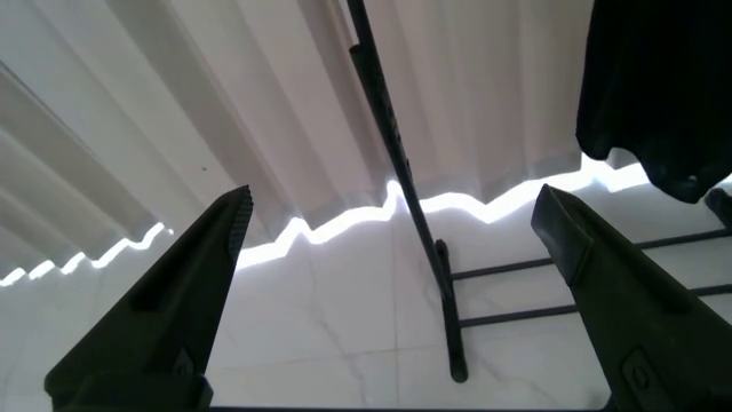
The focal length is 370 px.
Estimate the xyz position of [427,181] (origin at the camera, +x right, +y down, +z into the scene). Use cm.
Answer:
(20.1, -8.7, 118.1)

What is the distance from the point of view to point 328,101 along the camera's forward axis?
99.4 centimetres

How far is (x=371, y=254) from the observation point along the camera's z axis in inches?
45.76

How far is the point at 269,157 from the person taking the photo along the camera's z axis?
1.109m

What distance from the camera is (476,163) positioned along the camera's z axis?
1.065 metres

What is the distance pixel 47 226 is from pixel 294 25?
1.292 m

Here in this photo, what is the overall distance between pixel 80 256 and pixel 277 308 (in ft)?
3.433

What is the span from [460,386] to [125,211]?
131.4 cm

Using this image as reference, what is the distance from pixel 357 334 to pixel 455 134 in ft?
2.009

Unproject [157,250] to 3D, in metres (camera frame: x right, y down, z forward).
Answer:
(-0.803, 0.160, 1.441)

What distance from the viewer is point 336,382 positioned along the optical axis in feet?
3.082

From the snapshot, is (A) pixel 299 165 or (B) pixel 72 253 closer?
(A) pixel 299 165

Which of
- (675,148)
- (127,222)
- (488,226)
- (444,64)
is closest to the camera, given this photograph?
(675,148)

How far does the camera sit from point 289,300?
1145 millimetres

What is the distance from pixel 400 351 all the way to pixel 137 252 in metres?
1.156

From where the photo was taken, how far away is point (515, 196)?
44.44 inches

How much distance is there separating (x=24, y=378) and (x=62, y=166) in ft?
2.386

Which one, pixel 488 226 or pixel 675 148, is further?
pixel 488 226

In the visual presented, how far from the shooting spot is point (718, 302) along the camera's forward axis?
0.799 metres

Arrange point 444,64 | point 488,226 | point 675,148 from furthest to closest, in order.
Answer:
1. point 488,226
2. point 444,64
3. point 675,148

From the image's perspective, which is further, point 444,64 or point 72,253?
point 72,253

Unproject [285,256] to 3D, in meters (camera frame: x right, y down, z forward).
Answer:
(-0.264, 0.162, 1.258)

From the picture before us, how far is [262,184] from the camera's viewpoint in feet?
3.888
